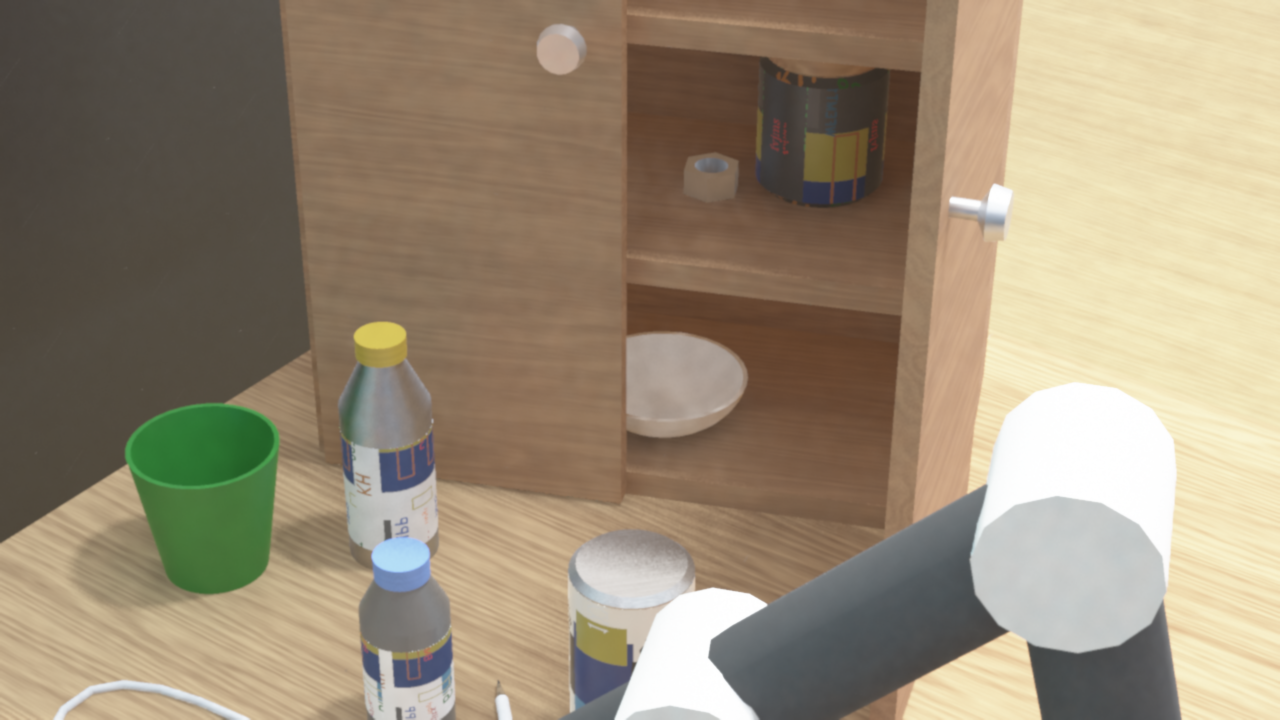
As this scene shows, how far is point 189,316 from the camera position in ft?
5.514

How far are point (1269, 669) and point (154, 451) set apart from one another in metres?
0.666

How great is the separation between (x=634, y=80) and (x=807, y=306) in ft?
0.661

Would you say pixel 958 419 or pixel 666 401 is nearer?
pixel 958 419

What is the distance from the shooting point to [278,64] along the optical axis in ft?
5.495

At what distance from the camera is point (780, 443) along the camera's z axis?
1398 millimetres

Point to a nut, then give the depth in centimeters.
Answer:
(711, 177), 133.9 centimeters

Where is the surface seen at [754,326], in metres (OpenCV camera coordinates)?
(0.081, -0.024, 1.522)

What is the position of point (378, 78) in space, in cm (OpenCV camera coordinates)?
(-15.1, -16.2, 124.5)

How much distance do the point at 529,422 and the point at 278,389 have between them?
224 mm

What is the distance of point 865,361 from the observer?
4.866ft

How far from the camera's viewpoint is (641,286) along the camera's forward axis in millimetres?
1527

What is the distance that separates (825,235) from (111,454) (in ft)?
2.098

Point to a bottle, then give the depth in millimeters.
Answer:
(387, 446), 1260 millimeters

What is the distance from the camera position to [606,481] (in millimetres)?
1358

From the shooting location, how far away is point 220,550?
1267 mm

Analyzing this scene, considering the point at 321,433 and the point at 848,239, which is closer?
the point at 848,239

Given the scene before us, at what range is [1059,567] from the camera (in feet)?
2.256
